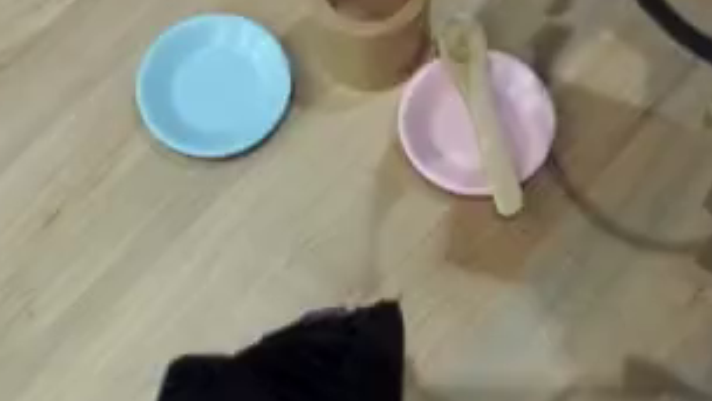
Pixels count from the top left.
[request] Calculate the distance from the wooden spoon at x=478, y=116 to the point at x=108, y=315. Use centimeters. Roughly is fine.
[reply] I'd say 21 centimeters.
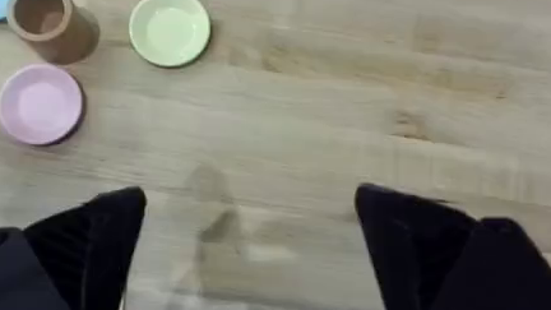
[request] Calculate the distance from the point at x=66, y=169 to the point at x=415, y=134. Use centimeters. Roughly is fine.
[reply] I'd say 34 centimeters.
